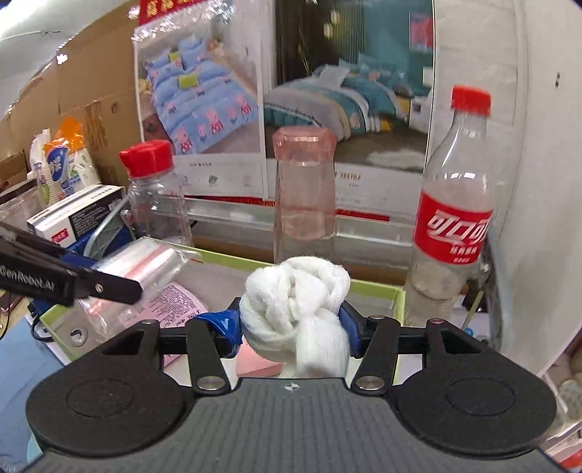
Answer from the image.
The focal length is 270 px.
Please tell me the depth of the spot at (277, 346) as seen from the camera. I need it in centimeters. Just the number.
Answer: 10.9
For the spot at (372, 364) and the spot at (263, 78), which is farther from the camera?
Answer: spot at (263, 78)
What's the camera depth reading for the spot at (278, 322) (centimeters)? Just the number.
Answer: 10.9
